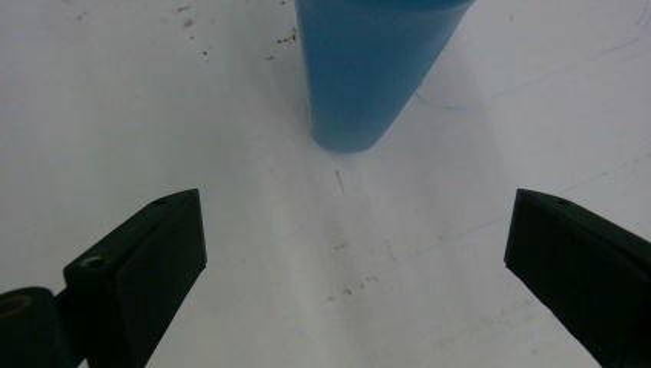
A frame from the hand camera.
Tell me how far into the scene pixel (194,330) sits, measured from the camera. Roughly is fine.
0.20 m.
What distance is pixel (83,170) from the camera at? Roughly is fine.
0.20 m.
Please compute the straight-line distance between pixel (194,330) and pixel (140,266). Roughly is fine.
0.16 m.
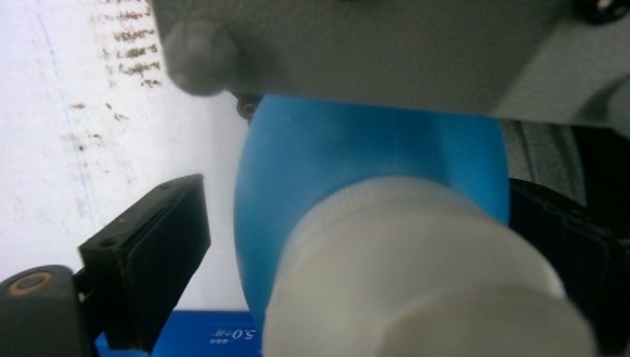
Tell me how far into the scene pixel (219,150) sits, measured from the camera. Roughly is fine.
0.25 m.
What distance is pixel (393,158) from the camera at? Roughly is fine.
0.08 m.
Please compute the straight-line distance between pixel (3,217) and pixel (393,158). Roughly is fine.
0.33 m.
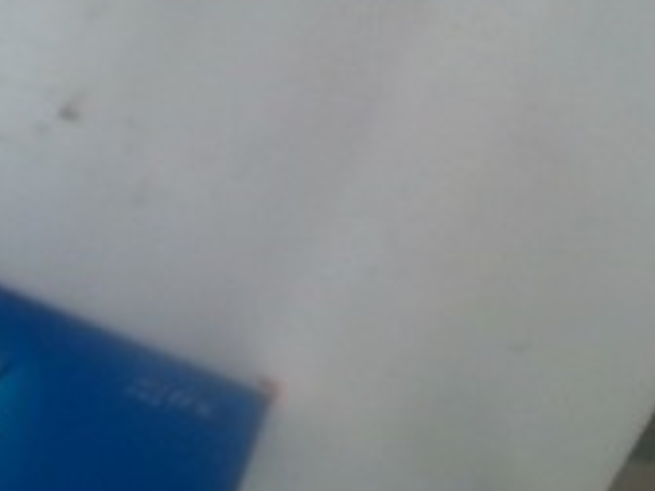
Tell me how far into the scene pixel (263,87) sits, measured from the camera. Roughly is fine.
0.31 m.
What distance is pixel (13,337) from the camera at? Roughly is fine.
0.32 m.
Please compute the straight-line distance between pixel (87,1) and pixel (302,465). Roughly is fine.
0.21 m.
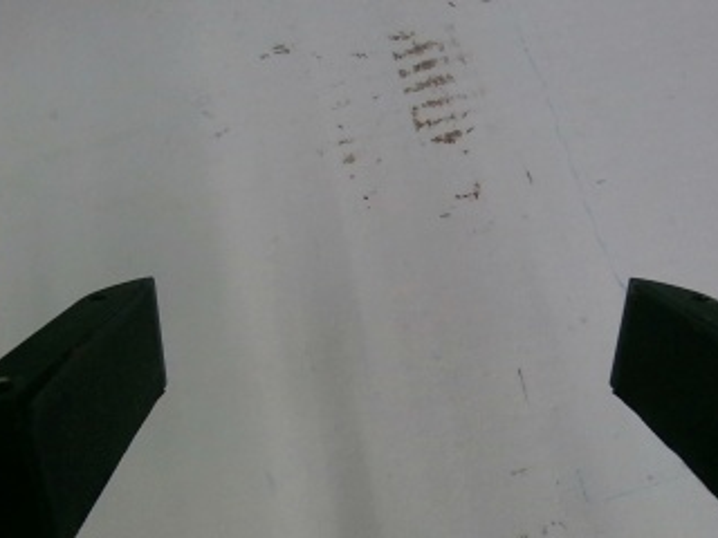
Tell me how far into the scene pixel (68,50) sits, measured from the camera. Roughly is fine.
0.25 m.
What distance is pixel (593,50) from the camera at? Roughly is fine.
0.28 m.
Please compute the straight-line distance between pixel (317,137) and pixel (68,50). Roughly is fine.
0.14 m.
